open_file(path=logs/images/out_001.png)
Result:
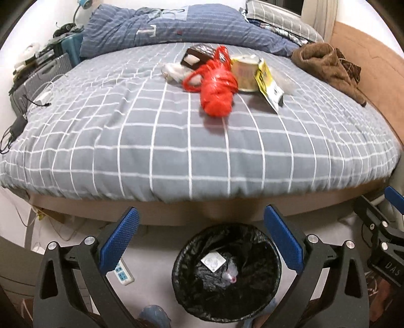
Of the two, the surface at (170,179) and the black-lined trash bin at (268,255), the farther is the black-lined trash bin at (268,255).
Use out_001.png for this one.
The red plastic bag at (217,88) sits 19.6 cm from the camera.
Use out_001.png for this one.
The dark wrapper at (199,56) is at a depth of 25.6 cm.
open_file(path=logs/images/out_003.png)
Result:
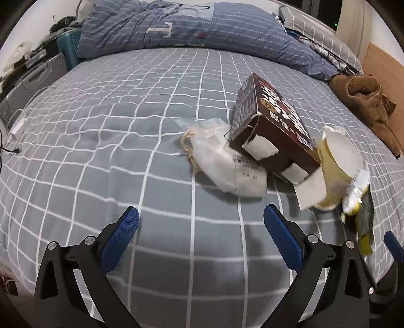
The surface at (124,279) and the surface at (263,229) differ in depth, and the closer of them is the surface at (124,279).
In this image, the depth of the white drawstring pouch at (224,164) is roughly 13.4 cm.
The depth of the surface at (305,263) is 5.0 cm.
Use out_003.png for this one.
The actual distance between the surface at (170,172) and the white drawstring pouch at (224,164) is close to 6.1 cm.
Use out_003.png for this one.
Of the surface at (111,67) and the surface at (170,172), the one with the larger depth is the surface at (111,67).
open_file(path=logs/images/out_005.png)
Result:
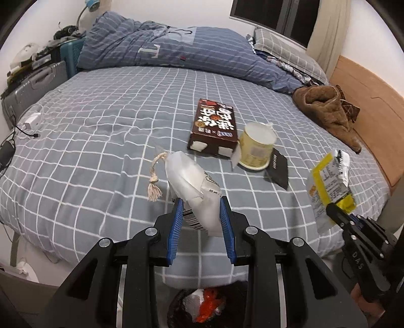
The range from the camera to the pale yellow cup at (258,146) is 26.2 cm.
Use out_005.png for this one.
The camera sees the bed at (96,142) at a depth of 27.1 cm.
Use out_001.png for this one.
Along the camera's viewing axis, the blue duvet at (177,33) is 66.3 cm out.
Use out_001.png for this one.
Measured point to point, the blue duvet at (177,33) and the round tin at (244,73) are 76.5 cm apart.
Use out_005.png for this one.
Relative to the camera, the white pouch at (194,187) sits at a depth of 12.7 cm.
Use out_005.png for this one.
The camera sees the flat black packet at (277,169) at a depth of 30.1 cm.
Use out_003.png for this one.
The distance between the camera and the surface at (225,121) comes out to 22.7 cm.
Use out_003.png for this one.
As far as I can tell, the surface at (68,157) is 16.2 cm from the camera.
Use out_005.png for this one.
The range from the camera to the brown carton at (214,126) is 30.0 cm.
